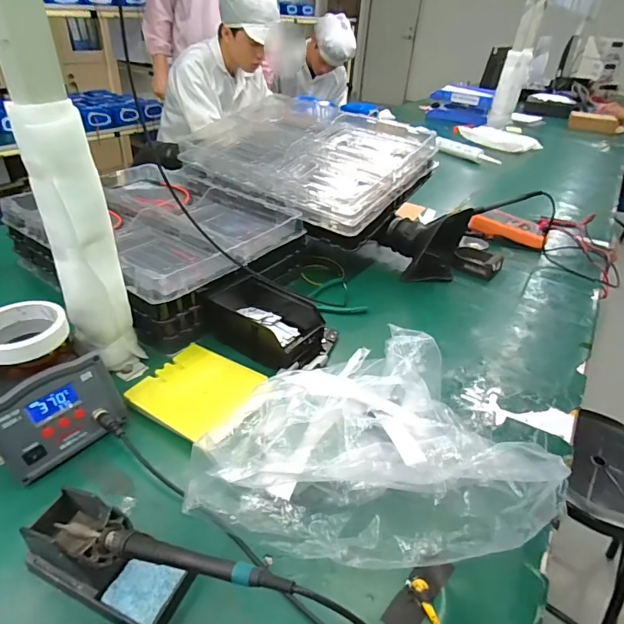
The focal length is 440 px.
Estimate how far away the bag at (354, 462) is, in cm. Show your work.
Opposite edges: (200, 439), (565, 501)
True size ≈ 42.2 cm
Size in pixels = √((565 − 200)² + (501 − 439)²) = 370 px
Distance = focal length × true size / size in pixels = 440 × 42.2 / 370 = 50.2 cm
